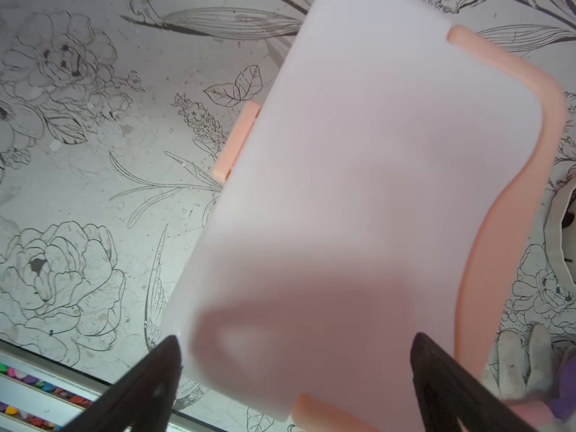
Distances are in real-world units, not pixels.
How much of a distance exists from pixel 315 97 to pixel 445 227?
0.09 m

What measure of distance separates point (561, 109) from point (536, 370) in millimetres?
297

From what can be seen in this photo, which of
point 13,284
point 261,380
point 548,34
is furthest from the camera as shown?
point 548,34

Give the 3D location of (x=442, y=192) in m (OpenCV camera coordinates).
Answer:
(0.079, -0.011, 0.121)

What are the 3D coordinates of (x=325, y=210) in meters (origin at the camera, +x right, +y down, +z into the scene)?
(0.018, -0.003, 0.116)

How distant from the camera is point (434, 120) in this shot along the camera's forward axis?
122 mm

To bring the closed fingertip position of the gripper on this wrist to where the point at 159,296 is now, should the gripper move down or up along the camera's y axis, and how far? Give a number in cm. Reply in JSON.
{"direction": "down", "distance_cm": 2.8}

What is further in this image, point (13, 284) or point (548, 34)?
point (548, 34)

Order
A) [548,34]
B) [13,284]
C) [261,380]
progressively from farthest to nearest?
[548,34]
[13,284]
[261,380]

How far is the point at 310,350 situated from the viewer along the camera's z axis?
11.2 centimetres

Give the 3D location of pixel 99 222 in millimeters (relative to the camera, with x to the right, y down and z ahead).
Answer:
(-195, 6, 258)

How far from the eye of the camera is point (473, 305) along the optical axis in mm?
118

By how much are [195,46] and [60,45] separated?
0.458 feet

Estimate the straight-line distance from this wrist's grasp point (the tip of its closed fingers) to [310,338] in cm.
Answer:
1.9

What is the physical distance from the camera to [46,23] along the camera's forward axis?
263 mm

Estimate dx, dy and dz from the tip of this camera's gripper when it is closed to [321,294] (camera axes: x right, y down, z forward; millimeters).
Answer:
(12, -15, 18)

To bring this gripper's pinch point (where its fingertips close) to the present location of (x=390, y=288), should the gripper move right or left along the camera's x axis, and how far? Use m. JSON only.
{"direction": "right", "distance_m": 0.046}

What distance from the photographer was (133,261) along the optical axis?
10.15 inches

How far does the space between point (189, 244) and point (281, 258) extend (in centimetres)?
18.0

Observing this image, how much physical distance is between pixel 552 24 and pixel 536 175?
13.77 inches

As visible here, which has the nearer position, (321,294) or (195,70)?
(321,294)

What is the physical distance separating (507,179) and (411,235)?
0.06 m

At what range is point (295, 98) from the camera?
11.8 cm

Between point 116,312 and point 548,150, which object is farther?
point 116,312

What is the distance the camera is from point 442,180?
0.12 meters

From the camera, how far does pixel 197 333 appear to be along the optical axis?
0.358 feet

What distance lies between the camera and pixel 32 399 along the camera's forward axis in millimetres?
246
